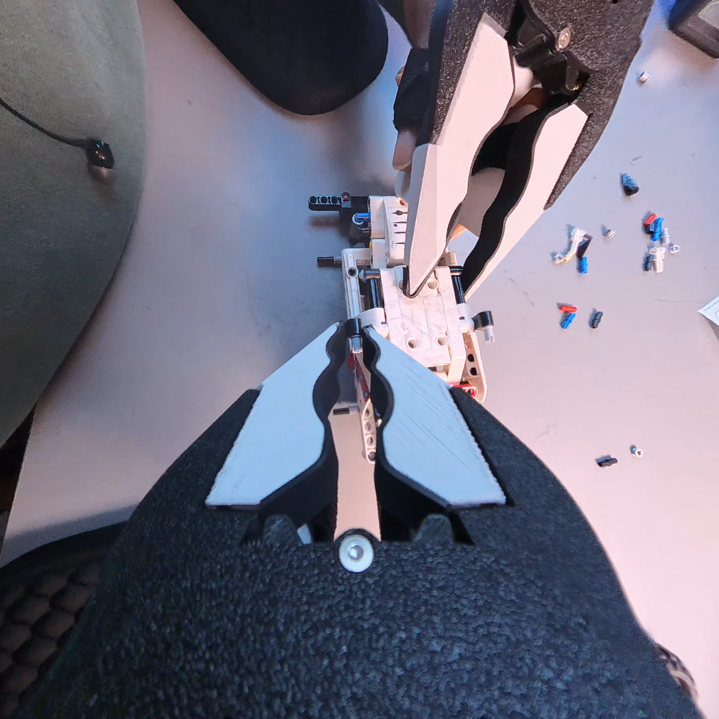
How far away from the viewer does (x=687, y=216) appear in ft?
0.99

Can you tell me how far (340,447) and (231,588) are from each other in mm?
185

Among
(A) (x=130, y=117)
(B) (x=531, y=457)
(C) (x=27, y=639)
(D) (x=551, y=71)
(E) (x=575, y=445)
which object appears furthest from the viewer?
(E) (x=575, y=445)

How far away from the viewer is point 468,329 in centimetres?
16.5

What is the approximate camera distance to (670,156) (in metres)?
0.31

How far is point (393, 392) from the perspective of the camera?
0.311 ft

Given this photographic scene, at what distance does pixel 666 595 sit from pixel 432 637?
377mm

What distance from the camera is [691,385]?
28.6cm

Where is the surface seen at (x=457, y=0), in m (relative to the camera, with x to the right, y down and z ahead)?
(0.034, -0.125, 0.105)

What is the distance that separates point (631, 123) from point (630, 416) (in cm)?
29.1

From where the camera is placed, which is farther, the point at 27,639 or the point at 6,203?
the point at 27,639

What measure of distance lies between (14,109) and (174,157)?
0.299ft

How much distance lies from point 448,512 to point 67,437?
254mm

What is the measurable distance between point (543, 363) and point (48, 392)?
0.37 m

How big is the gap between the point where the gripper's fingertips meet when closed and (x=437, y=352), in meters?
0.04

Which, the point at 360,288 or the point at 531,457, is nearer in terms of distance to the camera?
the point at 531,457

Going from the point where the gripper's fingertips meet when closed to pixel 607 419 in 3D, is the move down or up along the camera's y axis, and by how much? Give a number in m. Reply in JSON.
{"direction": "down", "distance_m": 0.068}

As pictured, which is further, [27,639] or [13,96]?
[27,639]

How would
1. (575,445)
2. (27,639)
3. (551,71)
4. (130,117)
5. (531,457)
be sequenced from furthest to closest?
(575,445), (130,117), (27,639), (551,71), (531,457)

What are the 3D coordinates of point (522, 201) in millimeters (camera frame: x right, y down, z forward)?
(80, -77, 148)

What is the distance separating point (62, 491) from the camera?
198 mm

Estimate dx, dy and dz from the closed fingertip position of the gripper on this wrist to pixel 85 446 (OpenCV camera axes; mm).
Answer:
(-184, 72, 49)

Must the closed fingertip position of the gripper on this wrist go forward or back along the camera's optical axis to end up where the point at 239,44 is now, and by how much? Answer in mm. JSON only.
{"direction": "forward", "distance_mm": 76}

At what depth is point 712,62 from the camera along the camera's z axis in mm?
327

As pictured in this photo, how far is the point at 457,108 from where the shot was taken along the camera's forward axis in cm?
12.0

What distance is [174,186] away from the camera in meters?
0.23

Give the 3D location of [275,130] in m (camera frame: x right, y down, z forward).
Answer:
(-0.067, -0.184, 0.242)
